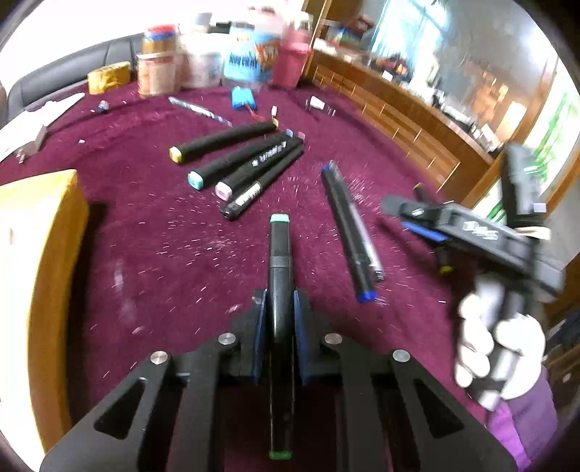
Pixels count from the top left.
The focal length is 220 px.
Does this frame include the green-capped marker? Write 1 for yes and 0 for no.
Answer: 1
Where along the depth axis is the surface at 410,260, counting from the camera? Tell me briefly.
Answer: Maybe 19.6 cm.
